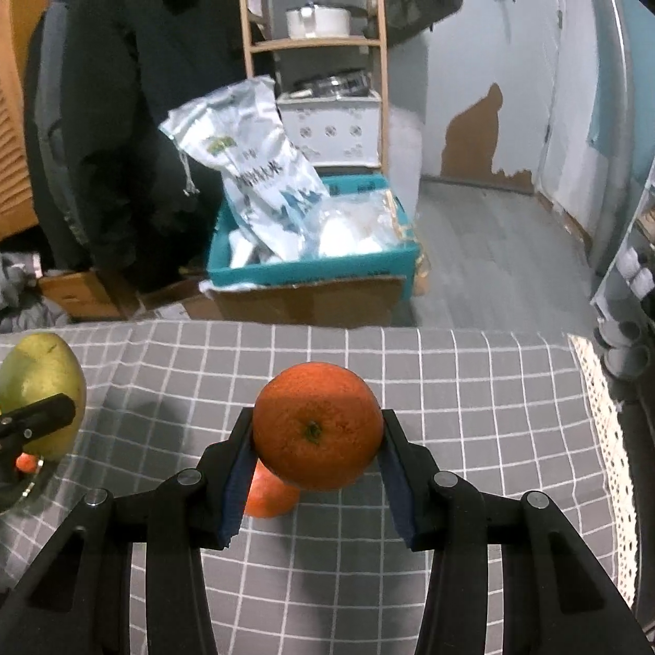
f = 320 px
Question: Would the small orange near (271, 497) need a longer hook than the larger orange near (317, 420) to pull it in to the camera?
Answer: yes

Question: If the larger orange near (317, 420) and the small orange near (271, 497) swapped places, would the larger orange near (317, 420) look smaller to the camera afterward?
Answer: yes

